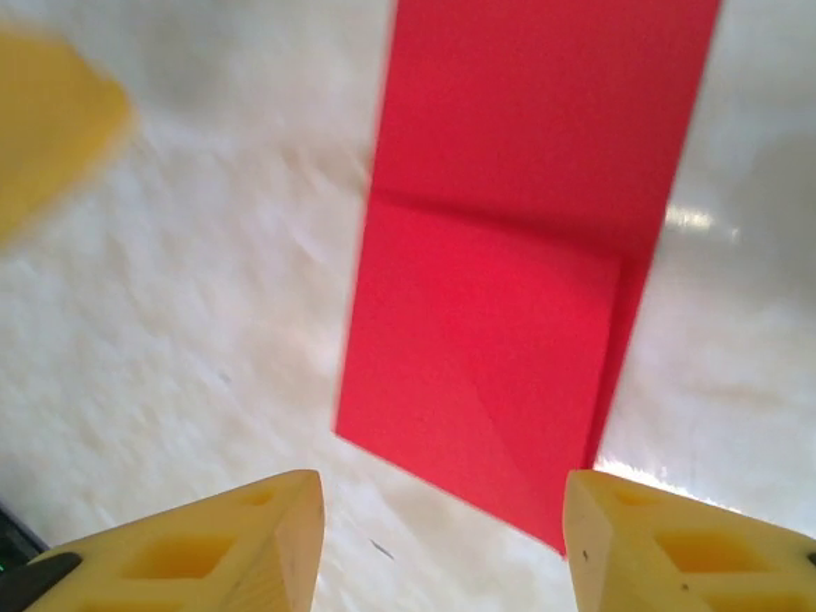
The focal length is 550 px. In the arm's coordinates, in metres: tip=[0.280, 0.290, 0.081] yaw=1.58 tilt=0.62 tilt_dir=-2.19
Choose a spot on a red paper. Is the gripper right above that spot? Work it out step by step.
Red paper: at (545, 66)
Going straight down, the gripper lands at: (573, 389)
Gap right in the image ≈ -0.008 m
Gap up in the image ≈ 0.090 m
Image right, in the arm's axes = (cos(yaw), sin(yaw)) = (cos(1.58), sin(1.58)) = (-0.009, 1.000)
Image up, in the arm's axes = (-sin(yaw), cos(yaw)) = (-1.000, -0.009)
Move = gap right × image right + gap up × image up = -0.008 × (-0.009, 1.000) + 0.090 × (-1.000, -0.009) = (-0.090, -0.009) m
Target = tip + move = (0.280, 0.290) + (-0.090, -0.009) = (0.190, 0.281) m
Length of the move = √((-0.090)² + (-0.009)²) = 0.090 m
Lined up (within 0.02 m)? 0.090 ≥ 0.02, so no
